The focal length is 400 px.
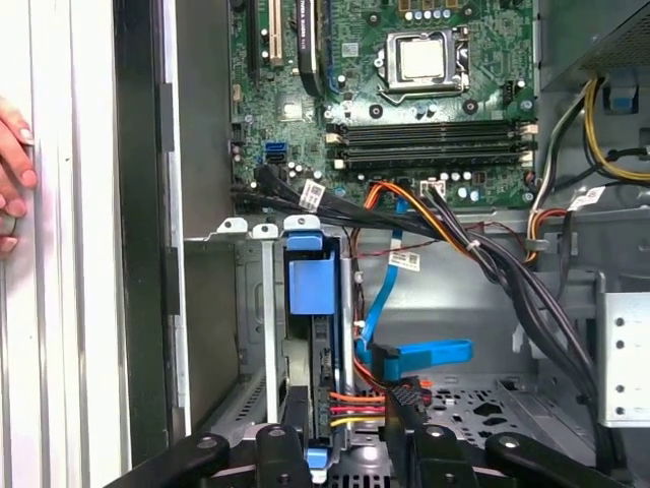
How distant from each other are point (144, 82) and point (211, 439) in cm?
15.8

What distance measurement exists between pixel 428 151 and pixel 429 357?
0.645 ft

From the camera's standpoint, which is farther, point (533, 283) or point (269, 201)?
point (269, 201)

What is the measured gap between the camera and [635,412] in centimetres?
18.0

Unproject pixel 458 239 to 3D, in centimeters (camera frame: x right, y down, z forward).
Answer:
(9.2, -0.7, 27.3)

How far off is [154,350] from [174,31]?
0.492 feet

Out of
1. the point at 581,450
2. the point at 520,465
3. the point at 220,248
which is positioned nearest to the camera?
the point at 520,465

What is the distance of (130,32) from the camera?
0.600 feet

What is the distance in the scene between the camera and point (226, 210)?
1.054 ft

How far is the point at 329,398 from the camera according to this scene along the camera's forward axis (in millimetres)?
194

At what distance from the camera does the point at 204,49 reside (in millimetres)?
283

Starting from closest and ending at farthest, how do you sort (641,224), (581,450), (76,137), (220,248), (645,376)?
1. (645,376)
2. (641,224)
3. (581,450)
4. (220,248)
5. (76,137)

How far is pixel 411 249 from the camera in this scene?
348 millimetres

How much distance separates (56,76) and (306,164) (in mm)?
260

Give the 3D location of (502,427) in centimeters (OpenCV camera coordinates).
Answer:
(12.1, 12.0, 26.9)

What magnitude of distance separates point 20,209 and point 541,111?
0.47 m

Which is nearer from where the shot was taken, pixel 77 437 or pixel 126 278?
pixel 126 278

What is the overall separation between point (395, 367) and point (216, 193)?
7.76 inches

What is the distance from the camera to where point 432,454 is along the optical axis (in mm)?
98

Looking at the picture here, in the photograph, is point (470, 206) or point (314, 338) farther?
point (470, 206)

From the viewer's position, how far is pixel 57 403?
38.3 cm

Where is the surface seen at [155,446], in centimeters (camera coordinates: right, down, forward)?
(-7.9, 9.3, 18.7)

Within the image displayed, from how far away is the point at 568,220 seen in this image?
0.26m
